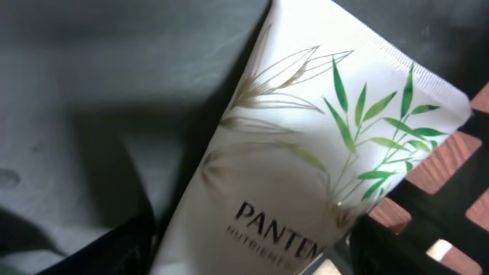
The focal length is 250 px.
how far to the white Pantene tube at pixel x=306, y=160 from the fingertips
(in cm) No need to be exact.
Around 4cm, I'd say.

